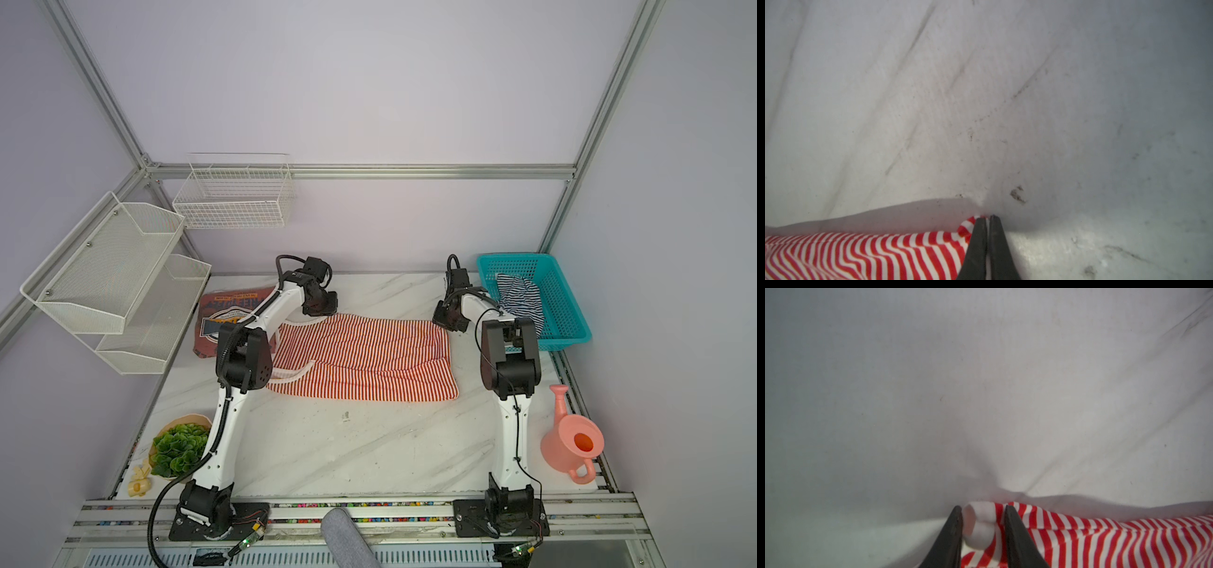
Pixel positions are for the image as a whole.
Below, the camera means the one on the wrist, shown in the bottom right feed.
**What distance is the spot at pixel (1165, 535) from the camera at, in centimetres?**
approx. 12.0 centimetres

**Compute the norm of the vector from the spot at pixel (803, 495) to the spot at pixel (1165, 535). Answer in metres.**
approx. 0.243 metres

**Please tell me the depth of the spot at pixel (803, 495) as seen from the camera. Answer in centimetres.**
approx. 8.6 centimetres

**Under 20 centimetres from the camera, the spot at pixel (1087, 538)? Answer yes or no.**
yes

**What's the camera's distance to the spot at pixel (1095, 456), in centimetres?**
approx. 11.4 centimetres

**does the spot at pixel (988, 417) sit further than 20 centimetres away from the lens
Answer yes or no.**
no

